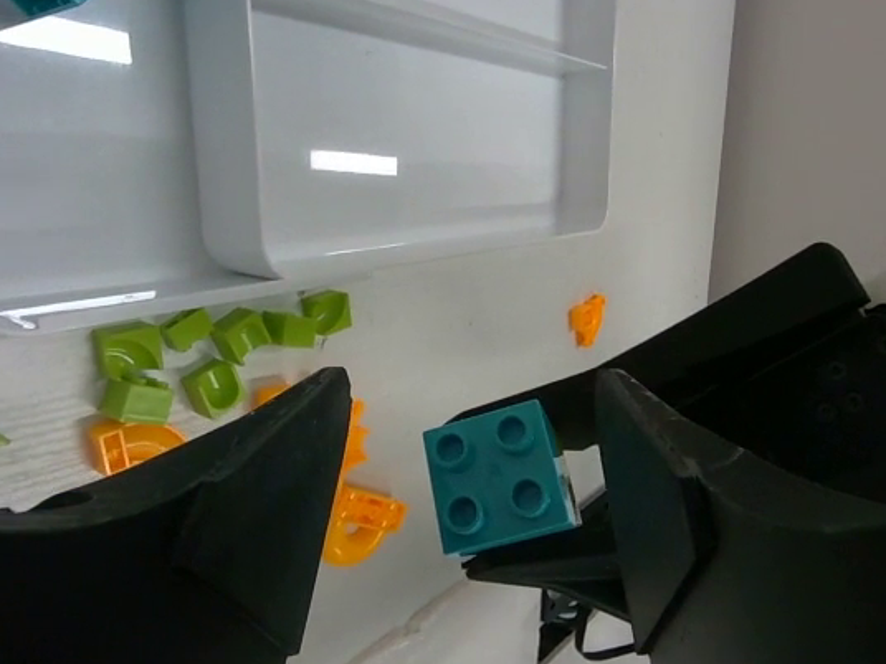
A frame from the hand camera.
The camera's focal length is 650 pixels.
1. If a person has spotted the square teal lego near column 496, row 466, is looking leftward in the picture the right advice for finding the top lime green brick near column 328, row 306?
yes
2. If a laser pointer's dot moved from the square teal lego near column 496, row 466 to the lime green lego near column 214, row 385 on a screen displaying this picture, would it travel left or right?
left
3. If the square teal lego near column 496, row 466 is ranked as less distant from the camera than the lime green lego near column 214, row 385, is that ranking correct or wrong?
correct
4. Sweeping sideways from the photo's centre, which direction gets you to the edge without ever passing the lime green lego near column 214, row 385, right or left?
right
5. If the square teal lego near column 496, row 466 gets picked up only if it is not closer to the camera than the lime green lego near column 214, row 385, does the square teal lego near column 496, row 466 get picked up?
no
